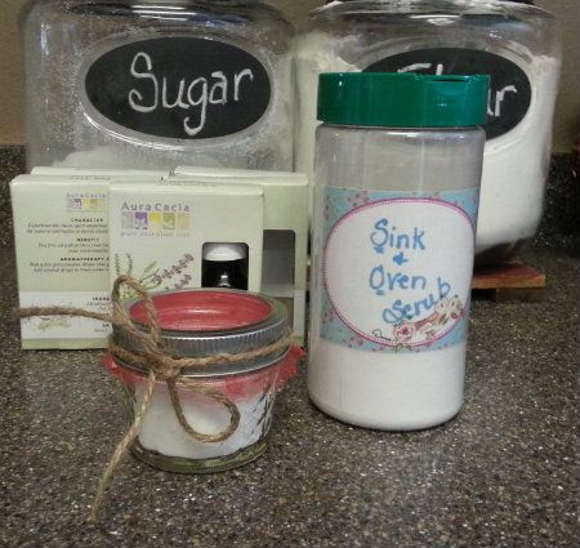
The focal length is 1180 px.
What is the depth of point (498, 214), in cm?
68.9
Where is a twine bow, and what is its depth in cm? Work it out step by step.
Location: (156, 369)
Endpoints: (35, 307), (226, 439)
Apparent size = sqrt((226 - 35)**2 + (439 - 307)**2) = 232 px
Real size ~ 8.9 cm
Depth = focal length * real size / apparent size = 1180 * 8.9 / 232 = 45.3 cm
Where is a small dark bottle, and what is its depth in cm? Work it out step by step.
Location: (224, 266)
Endpoints: (201, 271), (246, 262)
Apparent size = sqrt((246 - 201)**2 + (271 - 262)**2) = 46 px
Real size ~ 2.3 cm
Depth = focal length * real size / apparent size = 1180 * 2.3 / 46 = 59.0 cm
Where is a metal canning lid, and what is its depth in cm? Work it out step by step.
Location: (212, 328)
Endpoints: (114, 328), (286, 330)
Apparent size = sqrt((286 - 114)**2 + (330 - 328)**2) = 172 px
Real size ~ 7.4 cm
Depth = focal length * real size / apparent size = 1180 * 7.4 / 172 = 50.8 cm
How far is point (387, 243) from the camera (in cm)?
48.2
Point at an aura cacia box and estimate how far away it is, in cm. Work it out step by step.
Location: (63, 254)
Endpoints: (62, 348), (65, 176)
Apparent size = sqrt((65 - 62)**2 + (348 - 176)**2) = 172 px
Real size ~ 8.6 cm
Depth = focal length * real size / apparent size = 1180 * 8.6 / 172 = 59.0 cm
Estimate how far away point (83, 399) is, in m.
0.543
